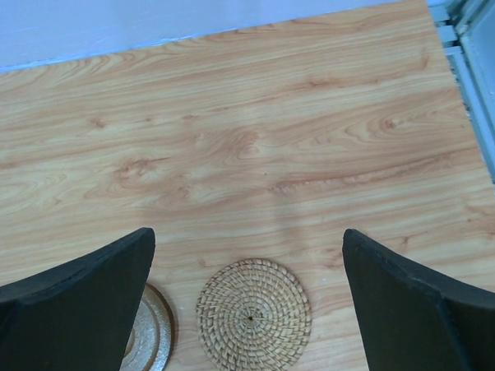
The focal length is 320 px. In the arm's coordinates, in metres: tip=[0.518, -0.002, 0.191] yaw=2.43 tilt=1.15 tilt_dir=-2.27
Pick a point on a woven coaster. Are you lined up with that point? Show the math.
Woven coaster: at (253, 317)
Where the gripper would land if lowered vertically: (260, 263)
Offset right in the picture: about -0.007 m
Offset up in the picture: about -0.050 m
Picture right, in the arm's axes = (cos(yaw), sin(yaw)) = (cos(2.43), sin(2.43)) = (-0.757, 0.653)
Picture up, in the arm's axes = (-sin(yaw), cos(yaw)) = (-0.653, -0.757)
Move = offset right * picture right + offset up * picture up = -0.007 * (-0.757, 0.653) + (-0.050) * (-0.653, -0.757) = (0.038, 0.033) m
Goal = tip + move = (0.518, -0.002) + (0.038, 0.033) = (0.556, 0.031) m
Distance to move = sqrt(0.038^2 + 0.033^2) = 0.050 m
Lined up (within 0.02 m)? 0.050 >= 0.02, so no
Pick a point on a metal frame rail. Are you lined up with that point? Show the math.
Metal frame rail: at (481, 99)
Where the gripper would land if lowered vertically: (260, 263)
Offset right in the picture: about 0.255 m
Offset up in the picture: about 0.185 m
Picture right, in the arm's axes = (cos(yaw), sin(yaw)) = (cos(2.43), sin(2.43)) = (-0.757, 0.653)
Picture up, in the arm's axes = (-sin(yaw), cos(yaw)) = (-0.653, -0.757)
Move = offset right * picture right + offset up * picture up = 0.255 * (-0.757, 0.653) + 0.185 * (-0.653, -0.757) = (-0.314, 0.026) m
Goal = tip + move = (0.518, -0.002) + (-0.314, 0.026) = (0.204, 0.024) m
Distance to move = sqrt((-0.314)^2 + 0.026^2) = 0.315 m
Lined up (within 0.02 m)? 0.315 >= 0.02, so no
